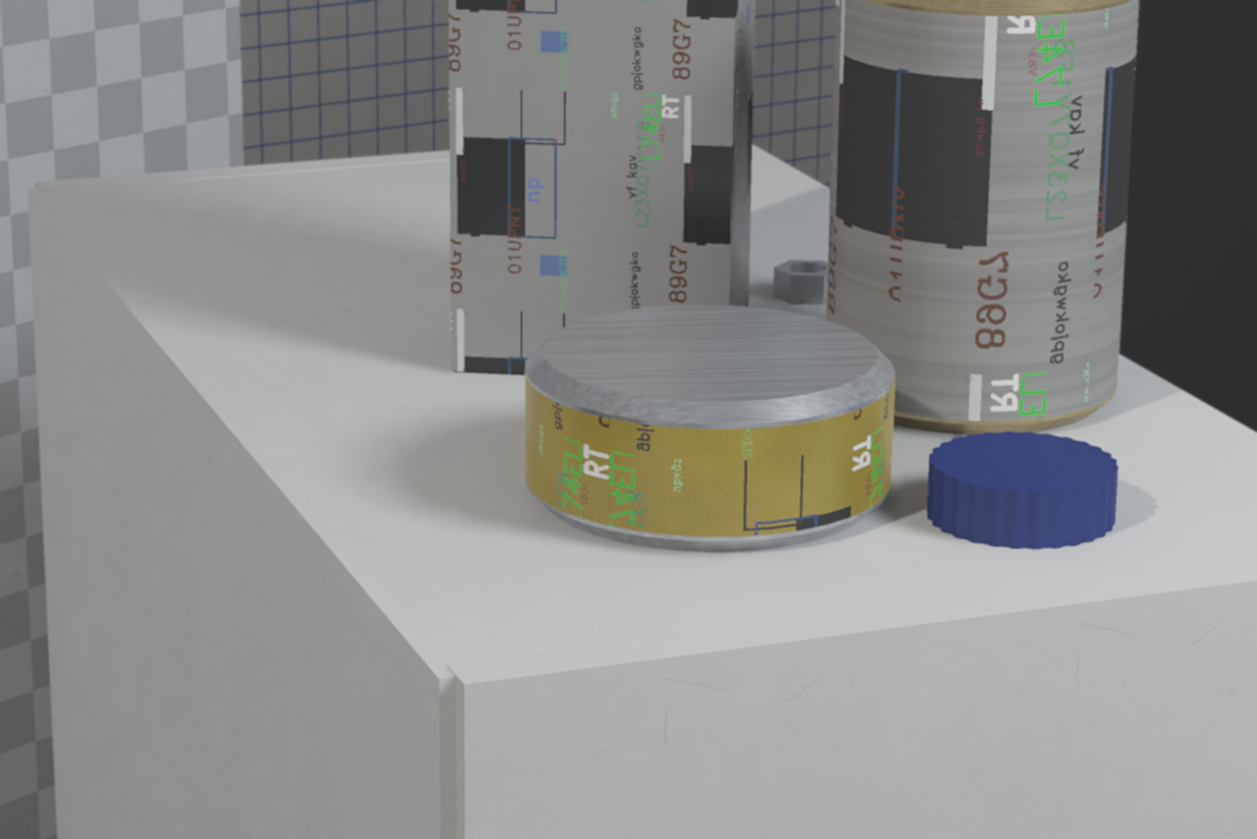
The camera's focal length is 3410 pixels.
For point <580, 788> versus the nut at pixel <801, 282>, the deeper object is the nut at pixel <801, 282>.
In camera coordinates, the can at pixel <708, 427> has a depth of 743 millimeters.
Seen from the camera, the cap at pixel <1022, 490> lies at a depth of 756 millimeters.
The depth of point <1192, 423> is 848 millimeters.
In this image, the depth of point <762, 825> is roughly 715 millimeters.
